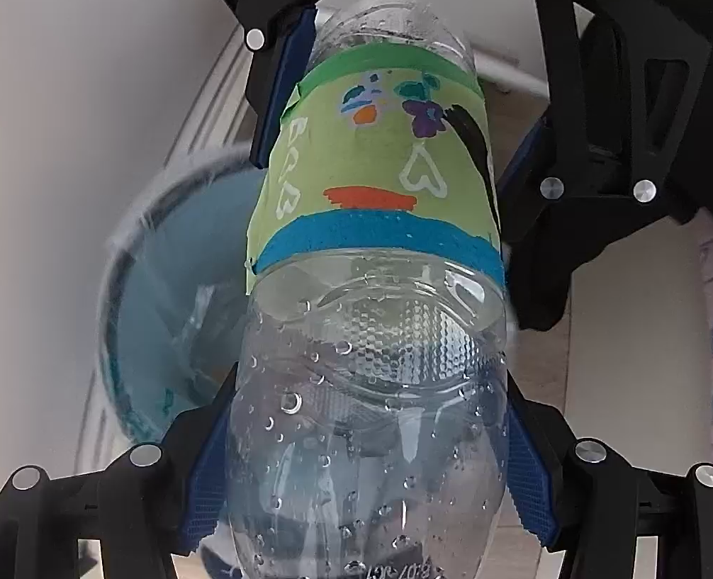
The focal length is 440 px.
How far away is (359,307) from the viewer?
0.08 m

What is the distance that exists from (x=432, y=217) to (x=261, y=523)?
70 mm

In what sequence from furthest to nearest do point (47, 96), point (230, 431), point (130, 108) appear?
point (130, 108)
point (47, 96)
point (230, 431)

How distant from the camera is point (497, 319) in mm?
88

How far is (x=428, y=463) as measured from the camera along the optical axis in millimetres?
74

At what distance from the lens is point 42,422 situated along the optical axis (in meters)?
0.30

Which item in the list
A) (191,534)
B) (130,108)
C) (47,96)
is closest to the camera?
(191,534)

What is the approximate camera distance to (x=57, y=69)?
0.687 feet

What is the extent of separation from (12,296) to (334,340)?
28.2cm

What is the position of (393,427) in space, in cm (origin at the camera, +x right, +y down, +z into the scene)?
(0.6, 2.5, 7.5)

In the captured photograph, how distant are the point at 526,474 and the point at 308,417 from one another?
4.5cm

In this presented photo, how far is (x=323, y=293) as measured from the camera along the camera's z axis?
0.281 ft

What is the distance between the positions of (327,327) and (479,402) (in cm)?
3.3

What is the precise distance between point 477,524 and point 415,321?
45 millimetres

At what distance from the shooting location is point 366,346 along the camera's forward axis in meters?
0.08

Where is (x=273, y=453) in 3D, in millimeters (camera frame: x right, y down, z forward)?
(-16, 32, 78)

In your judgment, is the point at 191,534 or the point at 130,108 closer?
the point at 191,534

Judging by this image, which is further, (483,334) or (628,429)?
(628,429)

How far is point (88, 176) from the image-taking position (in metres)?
0.30

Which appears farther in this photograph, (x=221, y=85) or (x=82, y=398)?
(x=221, y=85)

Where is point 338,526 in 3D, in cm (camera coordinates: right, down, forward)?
(-0.3, 4.3, 7.0)

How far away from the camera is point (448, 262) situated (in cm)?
8.4

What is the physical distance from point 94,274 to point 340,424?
379mm
